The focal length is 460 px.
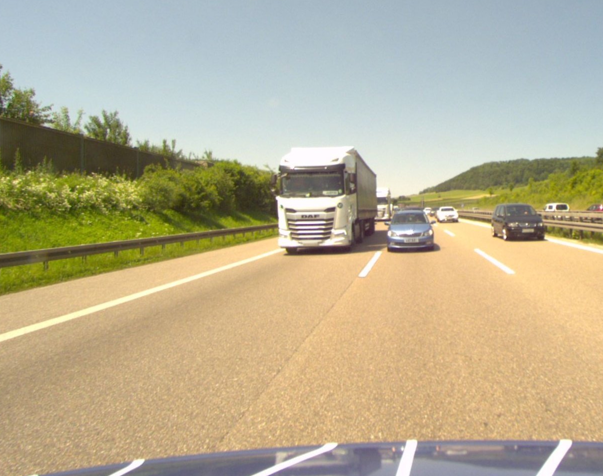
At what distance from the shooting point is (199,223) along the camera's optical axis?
2834 cm

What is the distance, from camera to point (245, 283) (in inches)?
442

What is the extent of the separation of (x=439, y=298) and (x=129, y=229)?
17.0m

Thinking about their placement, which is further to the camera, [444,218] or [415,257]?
[444,218]

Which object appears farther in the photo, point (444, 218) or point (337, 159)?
point (444, 218)

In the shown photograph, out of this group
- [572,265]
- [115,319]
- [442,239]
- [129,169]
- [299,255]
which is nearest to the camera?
[115,319]

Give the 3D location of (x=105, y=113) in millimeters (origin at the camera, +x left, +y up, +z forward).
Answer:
(12205, 8365, 33834)

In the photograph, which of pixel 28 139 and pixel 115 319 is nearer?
pixel 115 319

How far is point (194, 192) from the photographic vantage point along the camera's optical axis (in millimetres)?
28658

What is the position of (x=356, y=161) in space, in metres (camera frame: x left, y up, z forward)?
(-2.42, 3.15, 18.53)

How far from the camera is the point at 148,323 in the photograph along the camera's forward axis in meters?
7.89

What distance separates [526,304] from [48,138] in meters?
23.0

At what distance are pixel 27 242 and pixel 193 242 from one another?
17.2 ft

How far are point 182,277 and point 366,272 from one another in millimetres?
4735

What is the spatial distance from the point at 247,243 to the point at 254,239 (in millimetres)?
1255

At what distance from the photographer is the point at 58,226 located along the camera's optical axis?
19.0 metres

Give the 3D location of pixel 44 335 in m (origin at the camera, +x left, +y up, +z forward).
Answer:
(3.43, -1.35, 7.64)

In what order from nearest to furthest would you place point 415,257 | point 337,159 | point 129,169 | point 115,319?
point 115,319 < point 415,257 < point 337,159 < point 129,169

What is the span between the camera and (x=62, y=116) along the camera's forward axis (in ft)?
103

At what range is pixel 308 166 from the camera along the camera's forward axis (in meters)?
16.1

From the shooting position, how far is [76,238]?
1889 centimetres

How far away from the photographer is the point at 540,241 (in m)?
17.9

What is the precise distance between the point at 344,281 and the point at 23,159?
17521 millimetres
